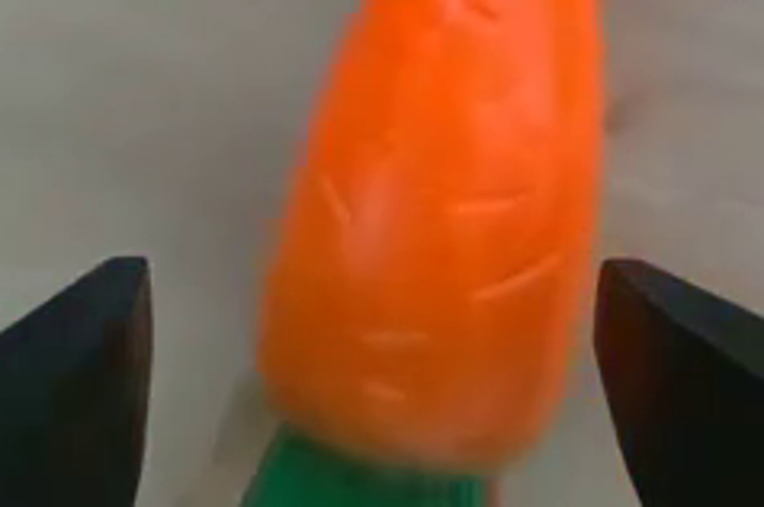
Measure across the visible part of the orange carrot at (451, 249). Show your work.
Actual size ~ 3.3 cm
Edges: (287, 207), (588, 285)
Size in pixels = sqrt((588 - 287)**2 + (285 - 207)**2) = 311 px
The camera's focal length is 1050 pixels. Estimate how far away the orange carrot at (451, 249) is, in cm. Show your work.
Distance = focal length * actual size / size in pixels = 1050 * 3.3 / 311 = 11.1 cm
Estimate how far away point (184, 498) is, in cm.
15.6
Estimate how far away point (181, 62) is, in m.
0.155
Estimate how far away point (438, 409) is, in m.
0.105
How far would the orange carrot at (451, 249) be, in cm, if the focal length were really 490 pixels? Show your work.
Distance = focal length * actual size / size in pixels = 490 * 3.3 / 311 = 5.2 cm
